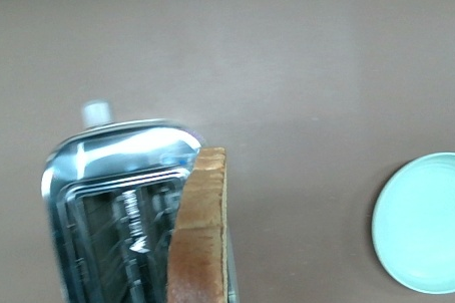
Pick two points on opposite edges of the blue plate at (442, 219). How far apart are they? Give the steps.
True size: about 19.8 cm
Edge pixels: (441, 154), (441, 293)
Apparent size = 293 - 154 = 139 px
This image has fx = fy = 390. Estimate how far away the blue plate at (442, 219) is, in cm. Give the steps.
Depth = focal length * true size / apparent size = 390 * 19.8 / 139 = 55.6 cm
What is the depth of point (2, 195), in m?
0.513
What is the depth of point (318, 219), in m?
0.544
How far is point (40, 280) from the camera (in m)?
0.526
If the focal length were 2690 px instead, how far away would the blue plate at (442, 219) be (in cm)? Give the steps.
Depth = focal length * true size / apparent size = 2690 * 19.8 / 139 = 383.2 cm
